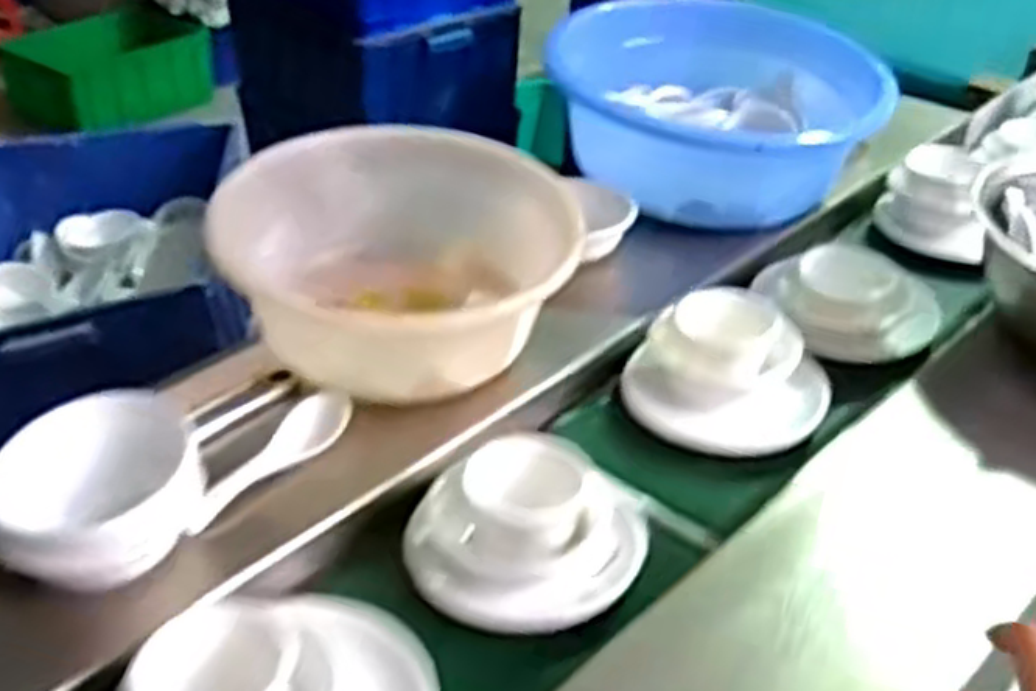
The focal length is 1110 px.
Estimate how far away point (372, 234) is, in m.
0.811
